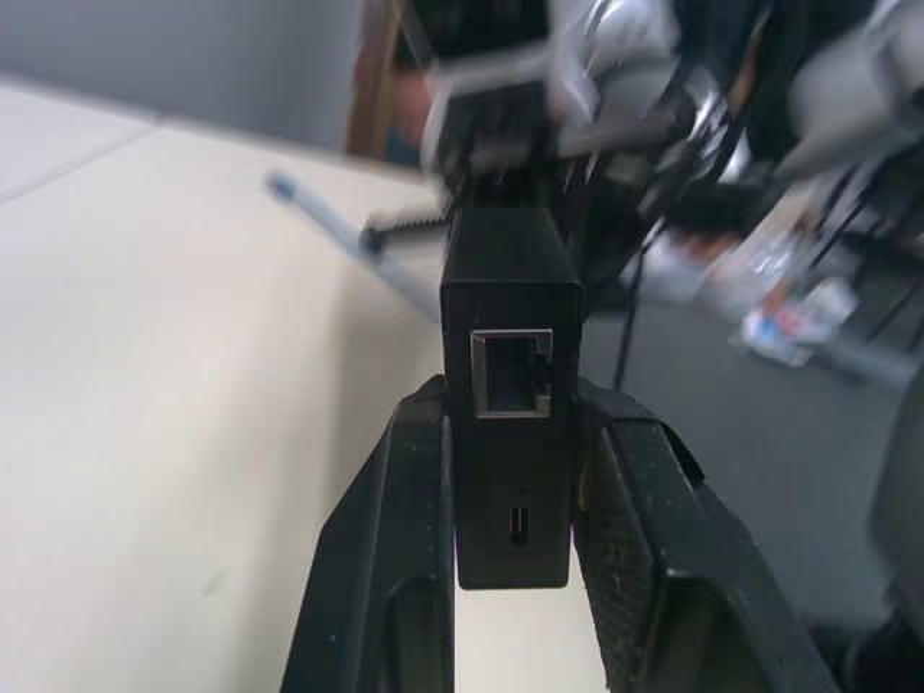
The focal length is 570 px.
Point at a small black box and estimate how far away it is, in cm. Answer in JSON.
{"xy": [511, 288], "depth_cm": 8.2}
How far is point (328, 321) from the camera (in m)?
0.347
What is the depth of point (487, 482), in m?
0.089
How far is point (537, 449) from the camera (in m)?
0.086
